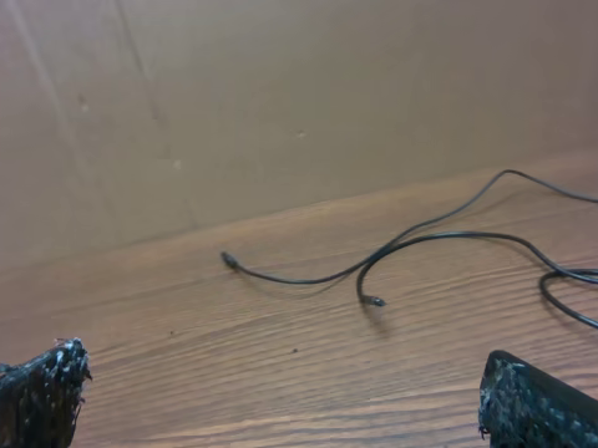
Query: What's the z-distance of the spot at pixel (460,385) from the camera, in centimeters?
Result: 29.4 cm
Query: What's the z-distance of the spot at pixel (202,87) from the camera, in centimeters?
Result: 55.9 cm
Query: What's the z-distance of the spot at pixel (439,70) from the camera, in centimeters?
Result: 55.6 cm
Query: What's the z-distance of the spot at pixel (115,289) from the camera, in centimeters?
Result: 52.9 cm
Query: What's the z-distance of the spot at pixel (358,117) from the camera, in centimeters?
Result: 58.1 cm
